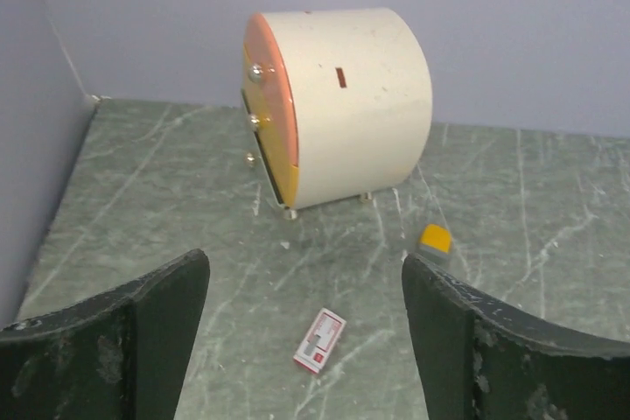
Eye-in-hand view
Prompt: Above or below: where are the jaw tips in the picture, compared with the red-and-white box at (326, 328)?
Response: Above

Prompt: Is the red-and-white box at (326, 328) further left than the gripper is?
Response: No

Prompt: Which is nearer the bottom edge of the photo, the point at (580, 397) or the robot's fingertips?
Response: The point at (580, 397)

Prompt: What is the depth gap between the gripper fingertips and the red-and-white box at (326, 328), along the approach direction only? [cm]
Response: 10.8 cm

